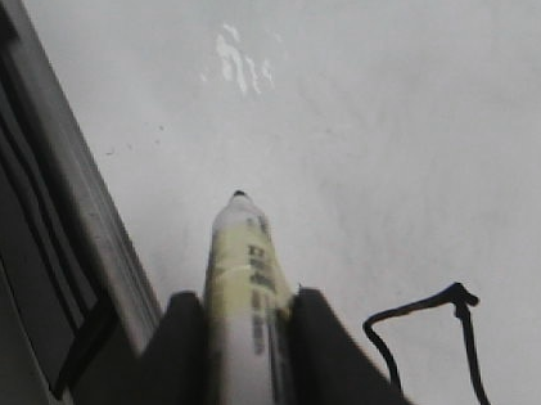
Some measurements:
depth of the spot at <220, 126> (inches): 12.1
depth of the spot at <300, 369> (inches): 3.7
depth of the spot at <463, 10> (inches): 10.9
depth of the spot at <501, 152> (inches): 10.3
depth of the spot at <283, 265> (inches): 11.2
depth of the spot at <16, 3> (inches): 14.4
